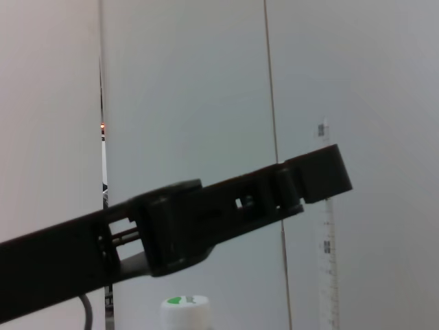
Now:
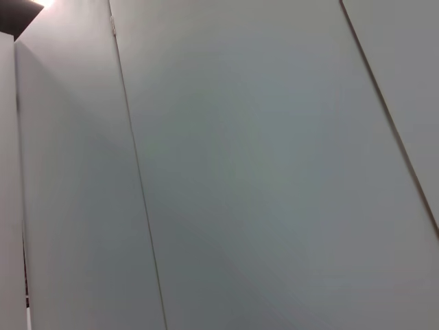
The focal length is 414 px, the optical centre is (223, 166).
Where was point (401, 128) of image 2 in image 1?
out of view
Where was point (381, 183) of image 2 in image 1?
out of view
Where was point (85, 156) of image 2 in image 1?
out of view
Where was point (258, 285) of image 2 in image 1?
[427, 99]
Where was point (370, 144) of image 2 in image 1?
out of view
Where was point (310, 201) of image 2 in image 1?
out of view
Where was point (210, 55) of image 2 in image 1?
out of view
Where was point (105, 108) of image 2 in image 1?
out of view
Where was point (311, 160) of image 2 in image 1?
out of view
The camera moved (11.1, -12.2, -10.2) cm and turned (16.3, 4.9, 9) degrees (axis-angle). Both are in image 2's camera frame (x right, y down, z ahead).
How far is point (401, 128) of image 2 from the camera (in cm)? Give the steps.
In image 1: out of view, so can't triangulate
Depth ~ 43.7 cm
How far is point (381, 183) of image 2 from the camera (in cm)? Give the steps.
In image 1: out of view, so can't triangulate
Depth ~ 44.3 cm
